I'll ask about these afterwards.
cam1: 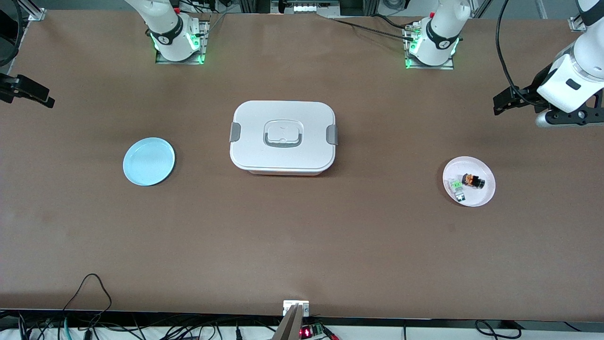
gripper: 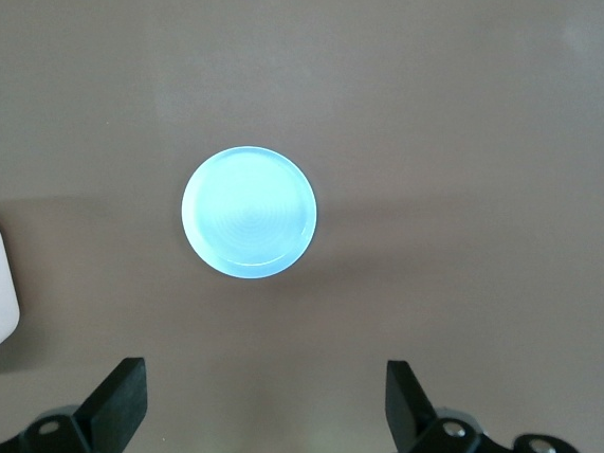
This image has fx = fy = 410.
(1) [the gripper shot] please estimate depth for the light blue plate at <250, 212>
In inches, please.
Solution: 22.7 inches
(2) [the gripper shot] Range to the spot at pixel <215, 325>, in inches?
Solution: 24.2 inches
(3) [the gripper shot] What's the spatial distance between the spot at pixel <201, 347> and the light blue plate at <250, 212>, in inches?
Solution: 8.8 inches
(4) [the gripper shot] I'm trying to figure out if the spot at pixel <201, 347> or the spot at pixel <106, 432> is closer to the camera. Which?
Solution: the spot at pixel <106, 432>
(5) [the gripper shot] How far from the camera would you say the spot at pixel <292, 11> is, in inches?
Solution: 20.6 inches
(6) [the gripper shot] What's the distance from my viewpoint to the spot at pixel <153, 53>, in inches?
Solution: 20.9 inches
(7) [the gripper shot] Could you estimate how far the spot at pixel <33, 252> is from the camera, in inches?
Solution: 23.0 inches
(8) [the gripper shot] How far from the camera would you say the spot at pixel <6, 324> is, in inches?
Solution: 21.9 inches
